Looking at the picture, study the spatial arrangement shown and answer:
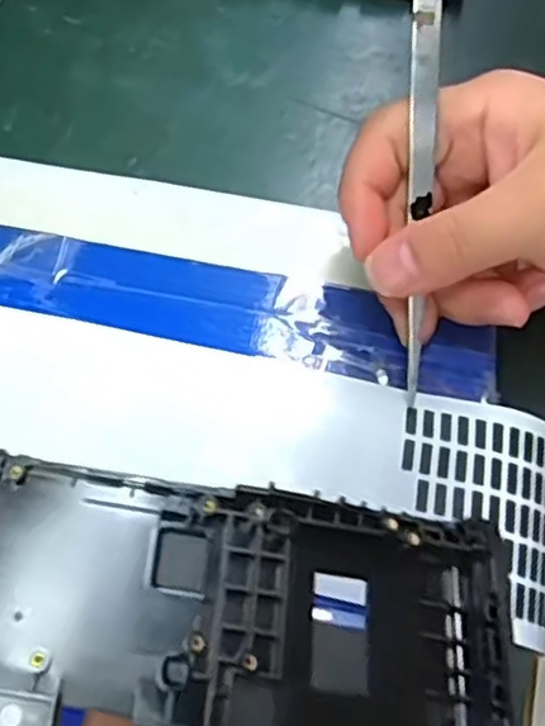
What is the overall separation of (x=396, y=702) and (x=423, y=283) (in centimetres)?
11.5

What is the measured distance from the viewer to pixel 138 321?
257 mm

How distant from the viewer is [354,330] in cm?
26.4

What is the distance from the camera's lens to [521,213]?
0.21 meters

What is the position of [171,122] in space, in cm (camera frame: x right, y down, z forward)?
(-4.1, -9.9, 30.3)

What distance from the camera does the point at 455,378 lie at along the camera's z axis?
0.849ft

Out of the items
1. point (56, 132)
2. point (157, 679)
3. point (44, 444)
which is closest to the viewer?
point (157, 679)

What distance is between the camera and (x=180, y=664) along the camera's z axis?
0.486 ft

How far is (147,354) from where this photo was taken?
0.25m

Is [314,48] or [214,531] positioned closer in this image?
[214,531]

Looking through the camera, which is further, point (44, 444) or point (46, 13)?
point (46, 13)

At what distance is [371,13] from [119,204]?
150mm

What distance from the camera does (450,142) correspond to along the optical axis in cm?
23.2

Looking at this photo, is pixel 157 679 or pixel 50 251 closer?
pixel 157 679

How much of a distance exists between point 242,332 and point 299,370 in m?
0.02

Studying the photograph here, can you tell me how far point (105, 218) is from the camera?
0.28 meters

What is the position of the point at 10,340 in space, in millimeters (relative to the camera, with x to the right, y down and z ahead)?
(-87, -9, 252)

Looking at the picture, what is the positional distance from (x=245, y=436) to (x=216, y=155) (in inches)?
4.54

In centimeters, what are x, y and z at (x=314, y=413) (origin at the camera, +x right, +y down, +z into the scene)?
(1.2, 1.4, 24.9)

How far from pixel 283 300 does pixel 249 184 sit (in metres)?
0.05

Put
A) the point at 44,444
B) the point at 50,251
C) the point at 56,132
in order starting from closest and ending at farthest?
the point at 44,444 → the point at 50,251 → the point at 56,132

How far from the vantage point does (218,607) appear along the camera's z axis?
153 millimetres
